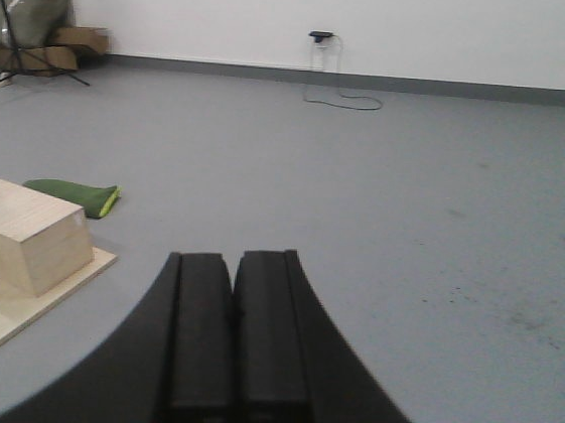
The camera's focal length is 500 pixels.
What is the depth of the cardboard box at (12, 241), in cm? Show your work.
True size: about 30.6 cm
Endpoints: (1, 278), (30, 190)
Size in pixels = sqrt((30 - 1)^2 + (278 - 190)^2) = 93 px
Depth = focal length * true size / size in pixels = 500 * 30.6 / 93 = 164.5 cm
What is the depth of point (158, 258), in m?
1.720
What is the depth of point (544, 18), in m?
2.647
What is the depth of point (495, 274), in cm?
150.6
